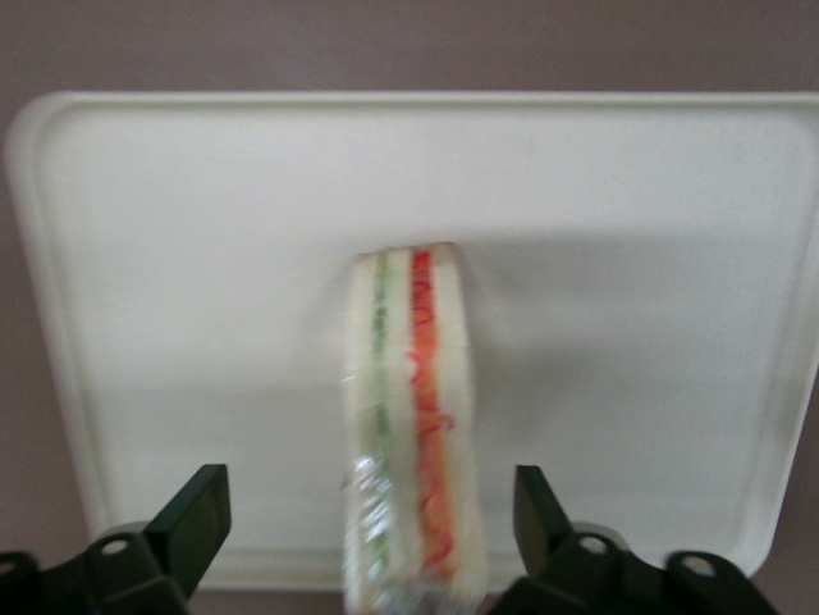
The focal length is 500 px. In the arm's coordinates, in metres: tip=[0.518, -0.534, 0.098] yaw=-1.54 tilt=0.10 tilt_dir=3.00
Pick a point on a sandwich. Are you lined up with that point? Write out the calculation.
Sandwich: at (413, 422)
Spot straight below the gripper: (380, 444)
Offset right in the picture ≈ 0.012 m
Offset up in the picture ≈ 0.008 m
Picture right, in the arm's axes = (cos(yaw), sin(yaw)) = (cos(-1.54), sin(-1.54)) = (0.031, -1.000)
Picture up, in the arm's axes = (-sin(yaw), cos(yaw)) = (1.000, 0.031)
Move = offset right × picture right + offset up × picture up = 0.012 × (0.031, -1.000) + 0.008 × (1.000, 0.031) = (0.008, -0.012) m
New position = tip + move = (0.518, -0.534) + (0.008, -0.012) = (0.526, -0.546) m
Distance to move = √(0.008² + (-0.012)²) = 0.014 m
Lined up (within 0.02 m)? 0.014 < 0.02, so yes
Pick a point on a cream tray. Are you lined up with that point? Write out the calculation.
Cream tray: at (192, 255)
Spot straight below the gripper: (380, 444)
Offset right in the picture ≈ -0.095 m
Offset up in the picture ≈ 0.059 m
Picture right, in the arm's axes = (cos(yaw), sin(yaw)) = (cos(-1.54), sin(-1.54)) = (0.031, -1.000)
Picture up, in the arm's axes = (-sin(yaw), cos(yaw)) = (1.000, 0.031)
Move = offset right × picture right + offset up × picture up = -0.095 × (0.031, -1.000) + 0.059 × (1.000, 0.031) = (0.056, 0.097) m
New position = tip + move = (0.518, -0.534) + (0.056, 0.097) = (0.574, -0.437) m
Distance to move = √(0.056² + 0.097²) = 0.112 m
Lined up (within 0.02 m)? 0.112 ≥ 0.02, so no
